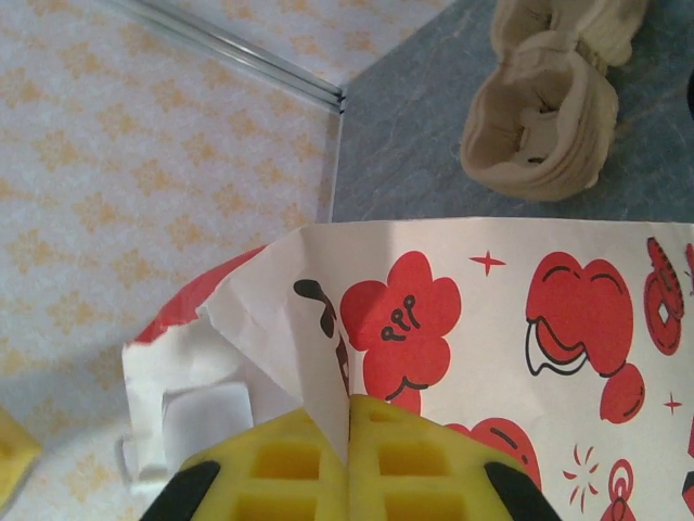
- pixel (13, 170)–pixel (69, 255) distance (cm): 12.8
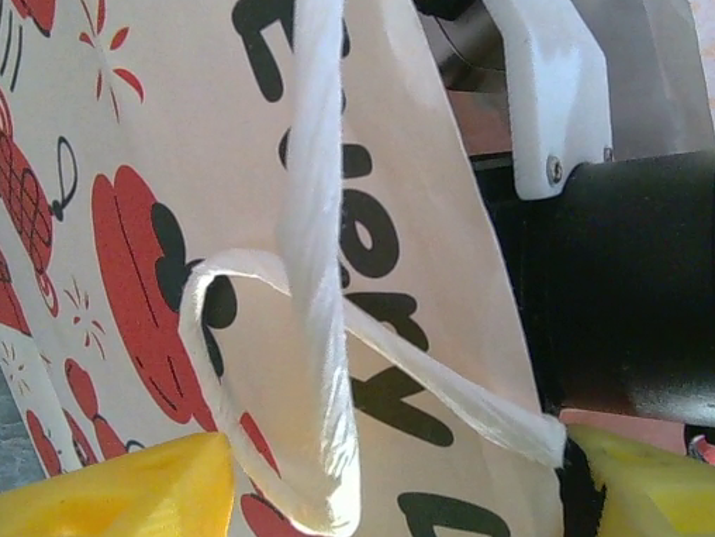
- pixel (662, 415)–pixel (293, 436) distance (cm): 7.1
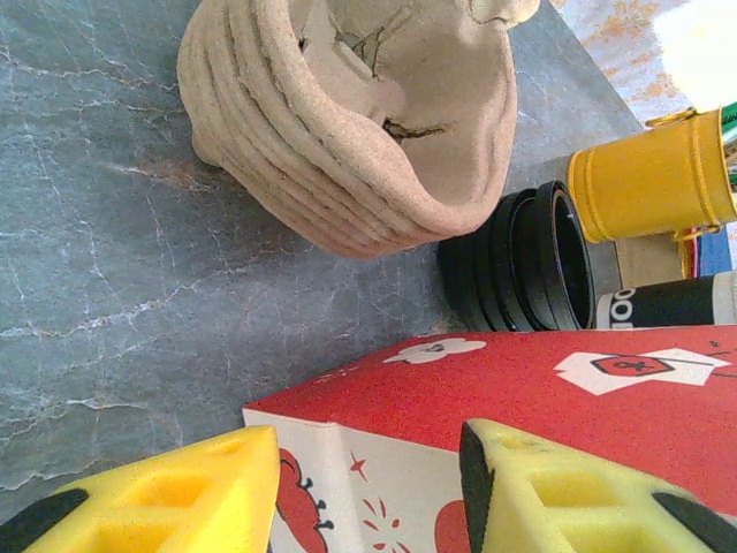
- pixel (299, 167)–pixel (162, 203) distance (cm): 7.0
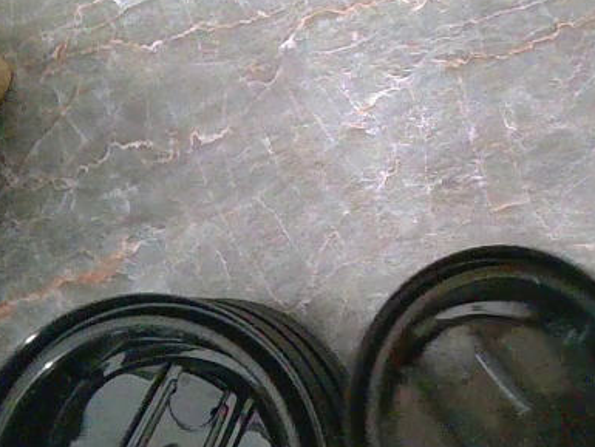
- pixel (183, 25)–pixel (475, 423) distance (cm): 17.4
